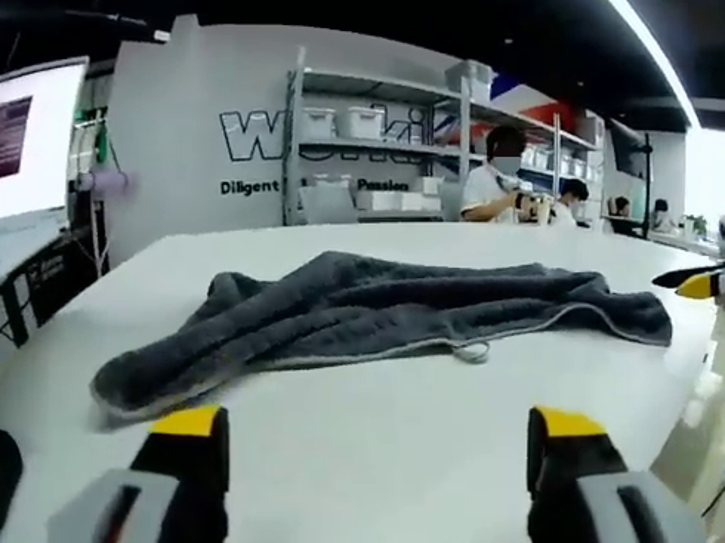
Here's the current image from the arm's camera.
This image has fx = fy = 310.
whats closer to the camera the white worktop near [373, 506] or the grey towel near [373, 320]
The white worktop

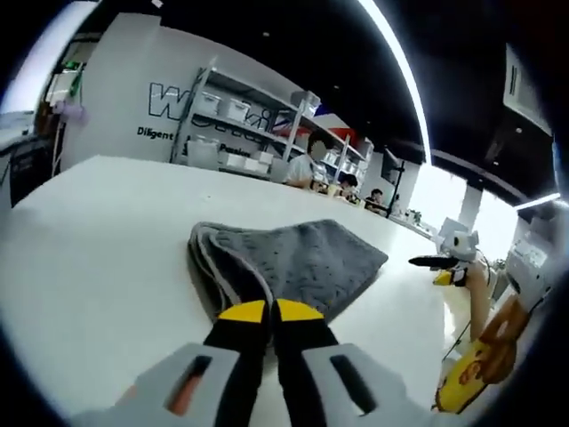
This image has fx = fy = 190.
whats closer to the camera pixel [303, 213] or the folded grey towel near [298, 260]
The folded grey towel near [298, 260]

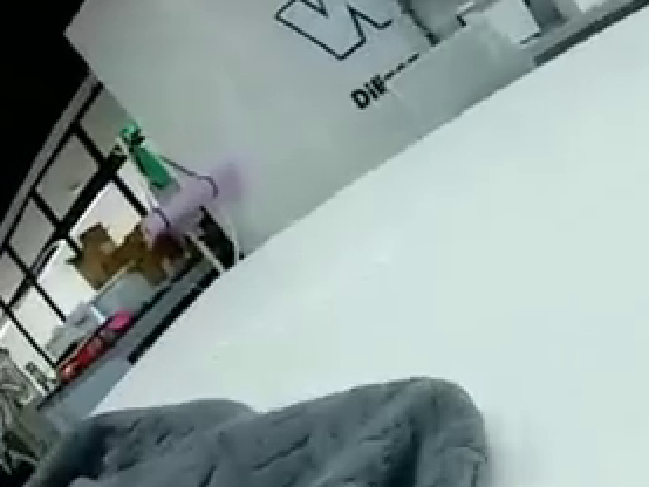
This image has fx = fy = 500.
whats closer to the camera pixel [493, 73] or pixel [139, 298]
Pixel [493, 73]

